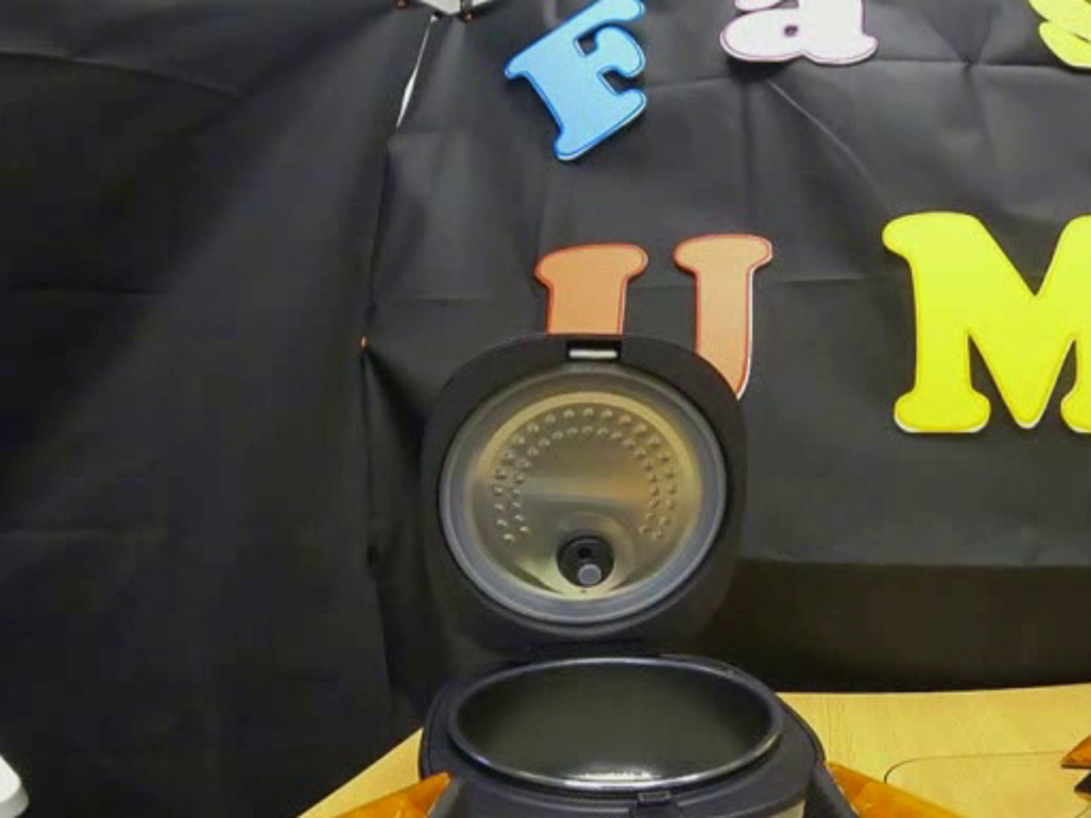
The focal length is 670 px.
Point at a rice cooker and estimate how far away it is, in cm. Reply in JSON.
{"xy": [546, 512], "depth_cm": 44.7}
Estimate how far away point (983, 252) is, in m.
0.629
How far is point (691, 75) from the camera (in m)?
0.771
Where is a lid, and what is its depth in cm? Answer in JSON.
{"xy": [584, 422], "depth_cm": 42.2}
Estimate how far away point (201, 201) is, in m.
0.694
